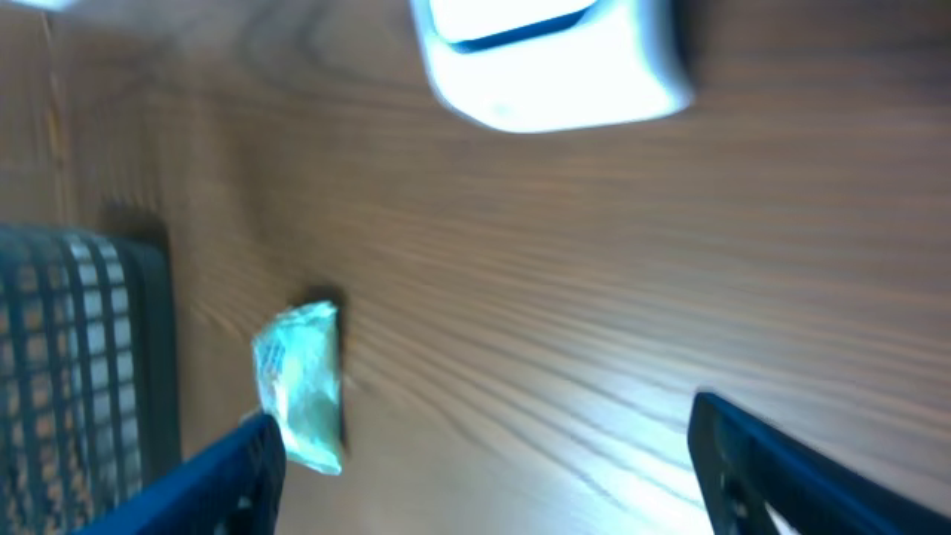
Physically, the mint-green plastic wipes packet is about 0.116 m in length.
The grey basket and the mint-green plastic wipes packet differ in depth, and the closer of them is the mint-green plastic wipes packet.
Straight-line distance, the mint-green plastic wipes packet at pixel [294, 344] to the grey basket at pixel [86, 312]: 0.273 m.
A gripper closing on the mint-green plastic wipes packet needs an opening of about 0.057 m.
